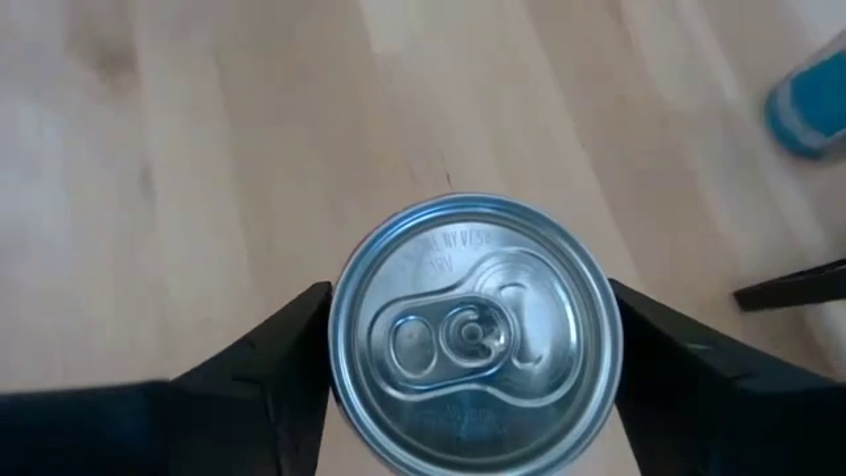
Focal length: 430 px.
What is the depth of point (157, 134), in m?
0.262
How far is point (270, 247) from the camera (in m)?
0.237
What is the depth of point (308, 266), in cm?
23.3
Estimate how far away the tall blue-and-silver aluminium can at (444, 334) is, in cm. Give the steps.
Actual size ≈ 5.3 cm
Edges: (329, 334), (620, 334)
Size in the image = 620 - 329 = 291 px
Distance from the camera = focal length · actual size / size in the image = 430 · 5.3 / 291 = 7.8 cm
